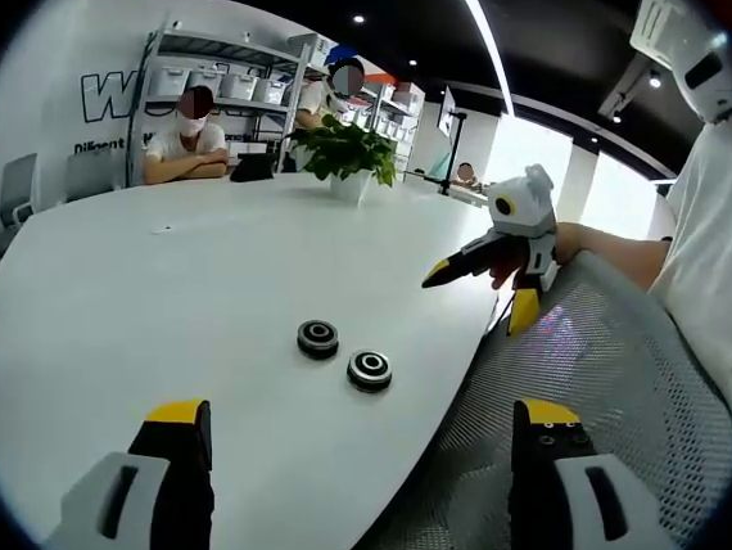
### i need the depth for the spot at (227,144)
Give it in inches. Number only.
85.9

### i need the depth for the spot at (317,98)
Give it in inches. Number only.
54.0

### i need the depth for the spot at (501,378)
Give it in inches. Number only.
10.0

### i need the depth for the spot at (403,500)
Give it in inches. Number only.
6.0

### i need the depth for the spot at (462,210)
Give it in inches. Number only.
59.1

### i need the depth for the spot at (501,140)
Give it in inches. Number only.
188.9

